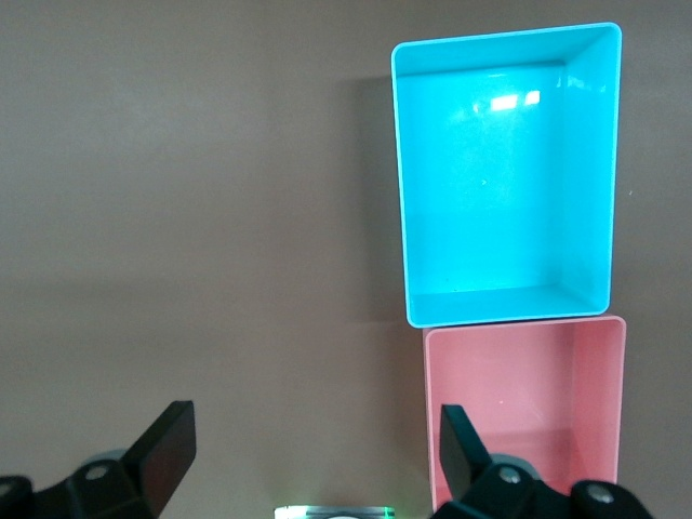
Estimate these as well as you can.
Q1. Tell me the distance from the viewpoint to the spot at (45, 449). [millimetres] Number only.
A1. 665

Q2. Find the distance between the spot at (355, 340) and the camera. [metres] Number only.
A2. 0.612

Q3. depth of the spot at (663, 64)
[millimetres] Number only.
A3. 526

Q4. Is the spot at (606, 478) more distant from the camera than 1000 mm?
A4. No.

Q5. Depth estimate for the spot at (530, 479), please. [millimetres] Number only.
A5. 104

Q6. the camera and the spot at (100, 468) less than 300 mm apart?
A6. Yes.

